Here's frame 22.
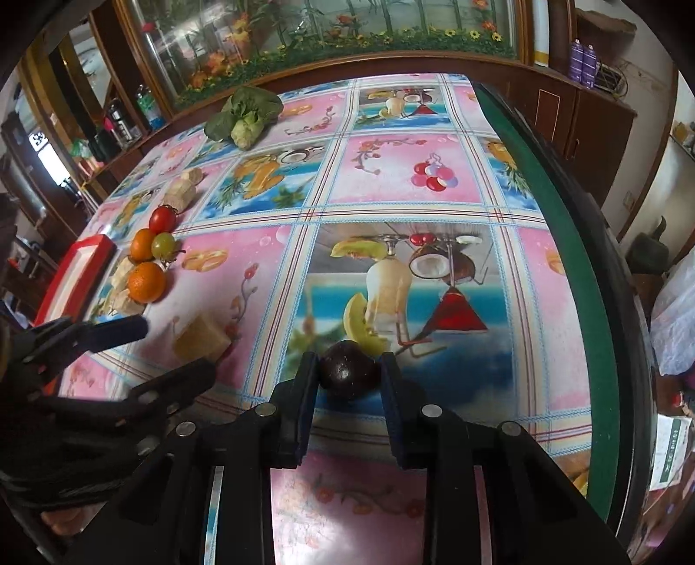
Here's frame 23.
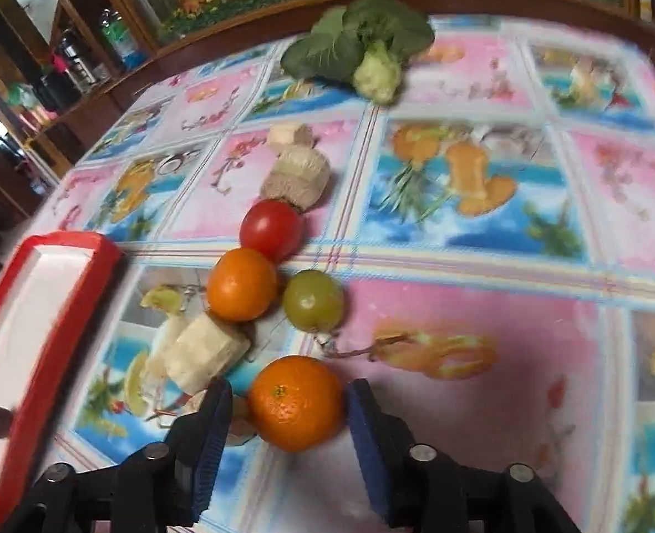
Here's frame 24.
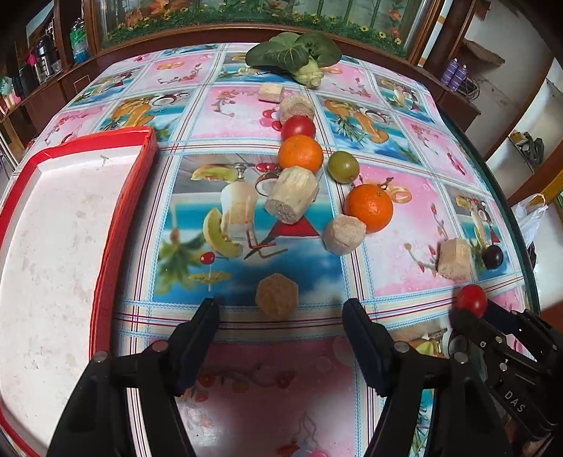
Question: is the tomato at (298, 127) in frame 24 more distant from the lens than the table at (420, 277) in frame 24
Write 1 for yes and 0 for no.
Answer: 1

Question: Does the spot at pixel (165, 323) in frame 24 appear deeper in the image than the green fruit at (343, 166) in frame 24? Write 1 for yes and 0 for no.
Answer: 0

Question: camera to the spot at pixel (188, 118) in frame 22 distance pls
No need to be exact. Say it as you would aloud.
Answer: One hundred one centimetres.

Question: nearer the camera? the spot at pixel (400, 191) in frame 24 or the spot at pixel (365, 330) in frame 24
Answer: The spot at pixel (365, 330) in frame 24.

